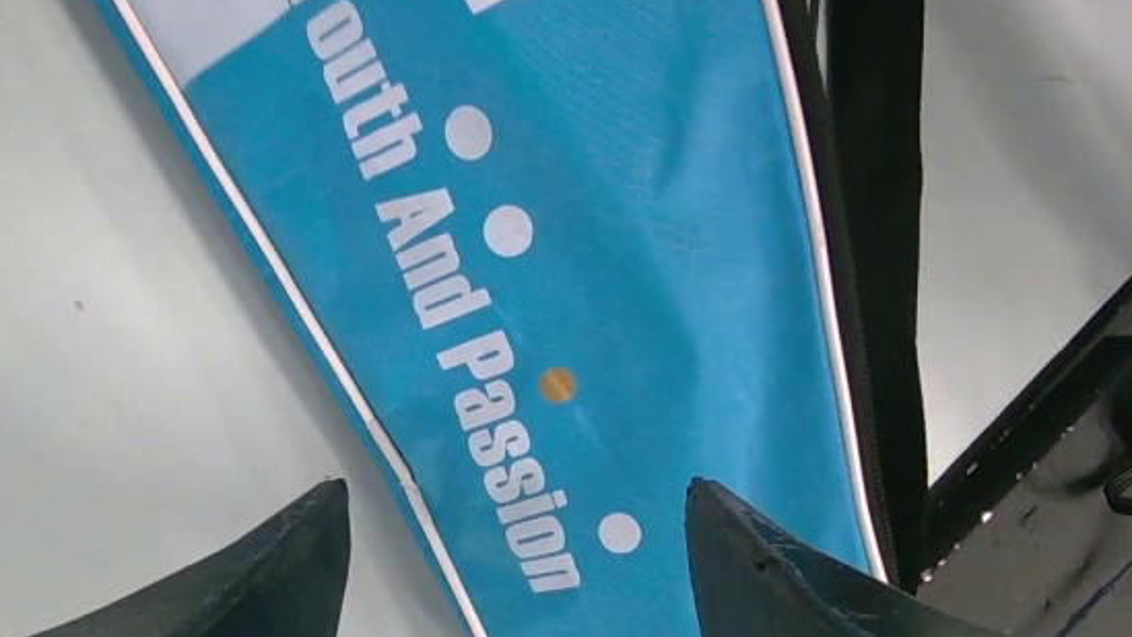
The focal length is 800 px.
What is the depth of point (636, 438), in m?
0.190
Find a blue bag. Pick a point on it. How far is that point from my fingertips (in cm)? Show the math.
Where the fingertips would meet: at (514, 489), depth ≈ 14.9 cm
Blue bag: at (495, 137), depth ≈ 18.6 cm
Ahead = object depth - fingertip depth = 18.6 - 14.9 = 3.7 cm
Right of the fingertips ≈ -0.5 cm
Down from the fingertips ≈ -7.8 cm
Total distance = sqrt(ahead^2 + right^2 + down^2) = sqrt(3.7^2 + (-0.5)^2 + (-7.8)^2) = 8.6 cm
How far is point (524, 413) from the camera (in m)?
0.197
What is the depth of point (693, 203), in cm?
18.4
